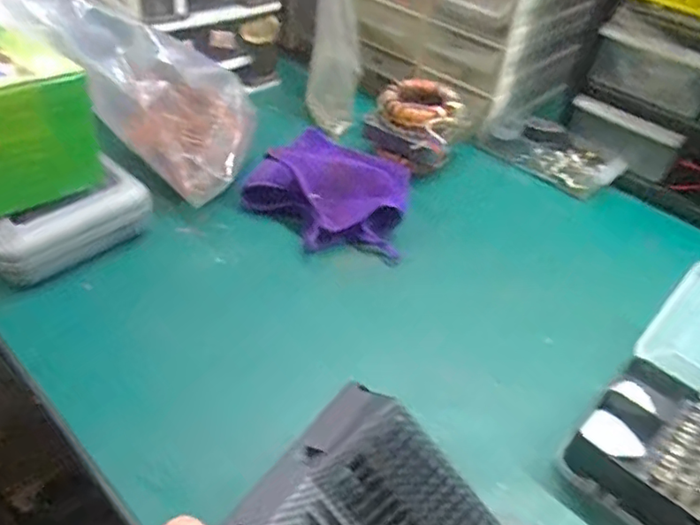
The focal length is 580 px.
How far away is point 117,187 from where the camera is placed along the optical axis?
491 mm

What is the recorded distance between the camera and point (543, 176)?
24.62 inches

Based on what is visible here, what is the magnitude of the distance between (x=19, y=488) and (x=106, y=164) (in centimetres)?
74.0

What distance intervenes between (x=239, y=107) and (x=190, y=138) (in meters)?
0.060

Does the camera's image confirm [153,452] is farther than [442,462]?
Yes

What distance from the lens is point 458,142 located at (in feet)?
2.086

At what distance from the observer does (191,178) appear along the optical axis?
547 mm

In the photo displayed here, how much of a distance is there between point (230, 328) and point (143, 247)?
0.145 m

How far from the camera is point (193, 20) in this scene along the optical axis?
0.650m

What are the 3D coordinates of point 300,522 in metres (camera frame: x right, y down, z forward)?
(-0.023, 0.119, 0.267)

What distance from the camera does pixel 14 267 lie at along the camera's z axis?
1.451 feet

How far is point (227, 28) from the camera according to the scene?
68.5 cm

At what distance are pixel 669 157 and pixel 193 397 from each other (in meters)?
0.566

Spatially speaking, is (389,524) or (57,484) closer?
(389,524)

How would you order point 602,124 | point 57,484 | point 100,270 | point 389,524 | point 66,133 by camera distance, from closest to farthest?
point 389,524
point 66,133
point 100,270
point 602,124
point 57,484

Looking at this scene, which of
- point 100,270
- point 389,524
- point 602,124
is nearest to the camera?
point 389,524

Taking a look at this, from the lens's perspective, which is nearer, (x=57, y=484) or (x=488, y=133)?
(x=488, y=133)

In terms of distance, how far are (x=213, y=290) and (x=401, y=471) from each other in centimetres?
34.1

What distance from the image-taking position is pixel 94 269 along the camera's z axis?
0.495 meters

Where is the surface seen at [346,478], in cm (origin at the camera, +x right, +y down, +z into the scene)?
(-0.2, 10.3, 27.9)

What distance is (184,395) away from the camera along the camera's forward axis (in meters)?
0.656

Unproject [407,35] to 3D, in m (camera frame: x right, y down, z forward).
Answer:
(0.067, -0.266, 0.686)

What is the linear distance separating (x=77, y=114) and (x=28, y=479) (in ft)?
2.552
